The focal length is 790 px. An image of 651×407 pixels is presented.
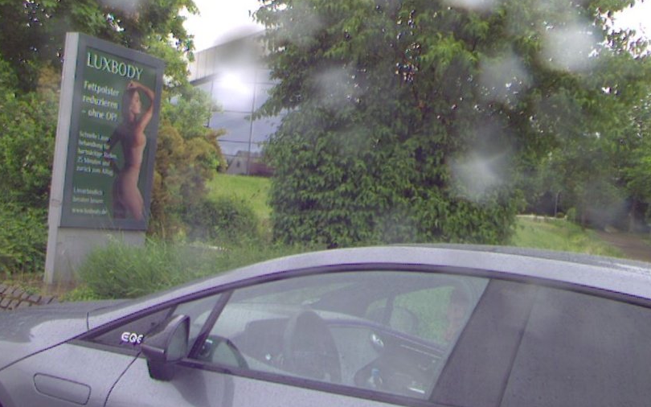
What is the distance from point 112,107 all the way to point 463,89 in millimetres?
3716

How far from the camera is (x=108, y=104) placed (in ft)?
27.6

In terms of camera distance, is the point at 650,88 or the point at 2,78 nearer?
the point at 650,88

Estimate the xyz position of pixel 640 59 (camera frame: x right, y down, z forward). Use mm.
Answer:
(2850, -1261, 7430)

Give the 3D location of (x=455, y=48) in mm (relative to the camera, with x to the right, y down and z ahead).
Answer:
(981, -1133, 6128)

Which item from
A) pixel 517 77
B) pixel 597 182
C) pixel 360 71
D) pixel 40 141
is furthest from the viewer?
pixel 597 182

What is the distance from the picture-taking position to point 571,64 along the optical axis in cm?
766

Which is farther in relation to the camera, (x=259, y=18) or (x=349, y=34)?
(x=259, y=18)

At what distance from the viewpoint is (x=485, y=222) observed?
7.78 metres

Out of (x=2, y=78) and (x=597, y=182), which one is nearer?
(x=2, y=78)

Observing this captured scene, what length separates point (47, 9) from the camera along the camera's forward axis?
9850 mm

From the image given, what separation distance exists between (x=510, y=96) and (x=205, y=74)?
5467cm

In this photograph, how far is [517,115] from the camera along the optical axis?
7951 mm

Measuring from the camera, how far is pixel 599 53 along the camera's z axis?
8.55 meters

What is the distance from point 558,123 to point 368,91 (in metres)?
1.85

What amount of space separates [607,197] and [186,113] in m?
65.2

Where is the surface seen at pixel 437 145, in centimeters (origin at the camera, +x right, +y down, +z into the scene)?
(107, -54, 777)

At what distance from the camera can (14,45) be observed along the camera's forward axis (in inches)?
439

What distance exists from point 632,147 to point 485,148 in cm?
137

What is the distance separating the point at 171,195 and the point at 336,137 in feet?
10.7

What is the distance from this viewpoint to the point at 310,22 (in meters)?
7.42

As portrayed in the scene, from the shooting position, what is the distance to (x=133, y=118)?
28.7ft

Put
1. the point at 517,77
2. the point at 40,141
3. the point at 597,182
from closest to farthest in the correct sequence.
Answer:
the point at 517,77, the point at 40,141, the point at 597,182
